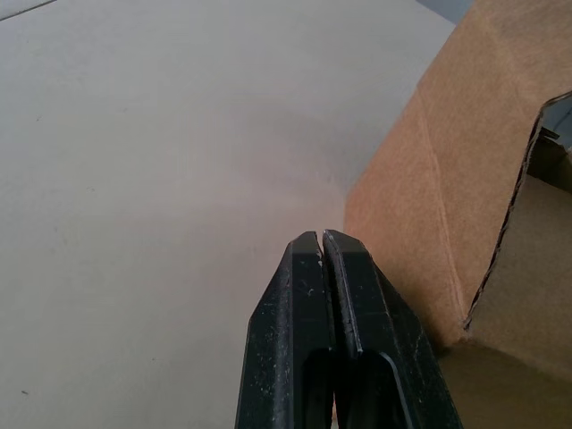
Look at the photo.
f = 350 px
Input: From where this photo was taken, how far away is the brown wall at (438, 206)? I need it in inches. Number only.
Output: 3.2
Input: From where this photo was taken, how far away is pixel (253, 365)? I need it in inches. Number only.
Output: 2.2
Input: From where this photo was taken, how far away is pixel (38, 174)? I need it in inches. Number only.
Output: 4.4
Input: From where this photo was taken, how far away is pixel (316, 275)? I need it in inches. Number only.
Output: 2.7
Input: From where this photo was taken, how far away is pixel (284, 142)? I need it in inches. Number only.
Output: 6.6
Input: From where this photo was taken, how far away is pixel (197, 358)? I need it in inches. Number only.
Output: 3.7
